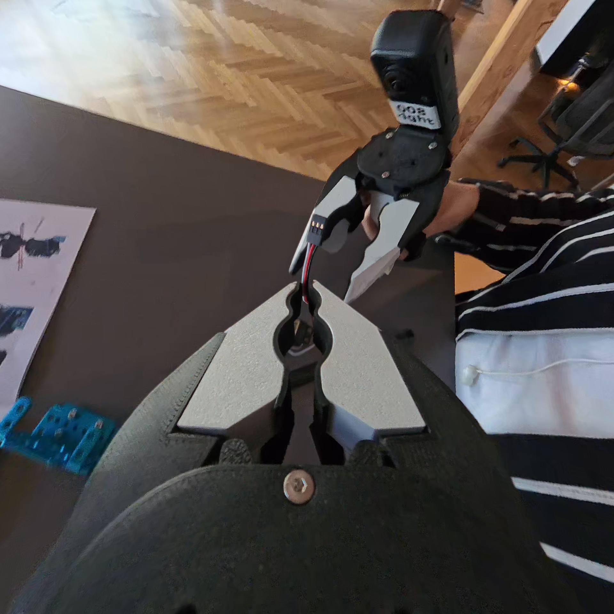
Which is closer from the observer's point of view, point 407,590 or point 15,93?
point 407,590

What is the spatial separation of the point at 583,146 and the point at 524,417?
107.47 inches

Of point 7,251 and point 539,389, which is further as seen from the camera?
point 7,251

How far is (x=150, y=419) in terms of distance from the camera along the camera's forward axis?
2.63 inches

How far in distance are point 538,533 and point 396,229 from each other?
23.6 cm

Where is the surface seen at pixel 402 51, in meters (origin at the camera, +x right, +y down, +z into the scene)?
(0.056, -0.150, 0.151)

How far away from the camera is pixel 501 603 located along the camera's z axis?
3.7cm

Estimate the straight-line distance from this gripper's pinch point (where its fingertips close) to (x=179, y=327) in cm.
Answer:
16.7

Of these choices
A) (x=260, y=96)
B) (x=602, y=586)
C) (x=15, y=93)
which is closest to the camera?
(x=602, y=586)

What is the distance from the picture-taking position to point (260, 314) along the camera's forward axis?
0.347ft

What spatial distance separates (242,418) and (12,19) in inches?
149.51

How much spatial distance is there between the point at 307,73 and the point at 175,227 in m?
2.97

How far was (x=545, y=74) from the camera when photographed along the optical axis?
10.882ft

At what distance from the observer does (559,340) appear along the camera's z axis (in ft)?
0.68

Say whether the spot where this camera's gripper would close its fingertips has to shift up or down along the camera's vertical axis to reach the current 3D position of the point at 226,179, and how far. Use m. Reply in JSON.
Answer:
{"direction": "up", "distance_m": 0.154}

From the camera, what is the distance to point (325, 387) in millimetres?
75

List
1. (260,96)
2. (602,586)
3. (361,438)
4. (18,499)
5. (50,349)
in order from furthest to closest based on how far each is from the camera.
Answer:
1. (260,96)
2. (50,349)
3. (18,499)
4. (602,586)
5. (361,438)

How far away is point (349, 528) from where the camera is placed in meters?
0.04

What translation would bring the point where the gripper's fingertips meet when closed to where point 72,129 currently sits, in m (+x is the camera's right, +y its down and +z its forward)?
(-0.305, -0.217, 0.183)

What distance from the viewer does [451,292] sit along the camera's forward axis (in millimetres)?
326

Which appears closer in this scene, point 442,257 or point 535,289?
point 535,289

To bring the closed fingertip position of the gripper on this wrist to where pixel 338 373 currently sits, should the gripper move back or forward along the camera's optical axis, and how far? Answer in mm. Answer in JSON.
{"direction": "back", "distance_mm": 74}

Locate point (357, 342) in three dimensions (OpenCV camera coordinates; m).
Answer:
(0.018, 0.013, 0.091)

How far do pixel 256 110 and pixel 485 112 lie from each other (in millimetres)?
1668

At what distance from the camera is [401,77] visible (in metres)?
0.17

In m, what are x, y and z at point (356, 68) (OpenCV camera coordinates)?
(0.502, -2.422, 2.617)

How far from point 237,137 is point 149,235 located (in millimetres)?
2012
